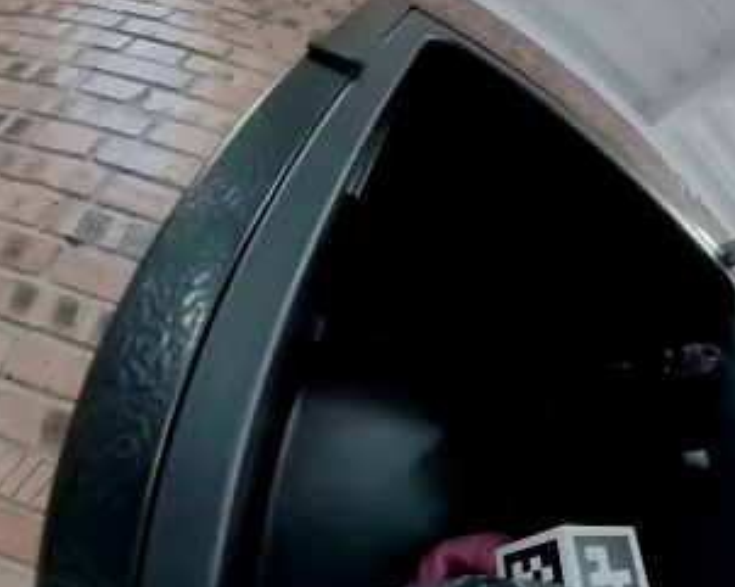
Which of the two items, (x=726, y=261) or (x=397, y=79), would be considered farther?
(x=726, y=261)

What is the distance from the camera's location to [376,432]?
38.2 centimetres

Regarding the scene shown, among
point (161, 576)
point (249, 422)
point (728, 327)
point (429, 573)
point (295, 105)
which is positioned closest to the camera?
point (161, 576)

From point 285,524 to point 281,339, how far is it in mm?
310

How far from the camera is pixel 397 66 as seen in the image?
0.493 ft

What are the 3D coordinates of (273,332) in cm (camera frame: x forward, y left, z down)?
(8.2, 2.0, 0.8)

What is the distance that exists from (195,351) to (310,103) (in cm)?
8.6

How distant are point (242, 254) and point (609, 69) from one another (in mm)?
2160

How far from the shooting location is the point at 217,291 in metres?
0.08

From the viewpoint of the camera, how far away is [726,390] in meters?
0.19

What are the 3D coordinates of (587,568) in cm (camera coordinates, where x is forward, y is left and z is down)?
(14.9, -12.4, 16.2)

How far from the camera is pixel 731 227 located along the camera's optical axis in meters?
1.57

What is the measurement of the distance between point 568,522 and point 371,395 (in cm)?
25.5

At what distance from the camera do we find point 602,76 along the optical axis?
1.48 m

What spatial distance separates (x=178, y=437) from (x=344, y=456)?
32.5 centimetres

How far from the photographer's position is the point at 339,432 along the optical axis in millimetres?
371

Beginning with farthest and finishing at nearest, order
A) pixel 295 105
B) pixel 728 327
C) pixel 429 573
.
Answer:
pixel 429 573, pixel 728 327, pixel 295 105

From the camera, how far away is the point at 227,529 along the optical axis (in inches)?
2.43

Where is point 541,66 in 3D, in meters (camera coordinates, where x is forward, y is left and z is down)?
(1.177, -0.545, -0.840)

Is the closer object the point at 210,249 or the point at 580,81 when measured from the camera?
the point at 210,249

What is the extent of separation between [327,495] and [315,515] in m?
0.02

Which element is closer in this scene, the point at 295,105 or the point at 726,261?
the point at 295,105

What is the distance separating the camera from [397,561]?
0.32 meters
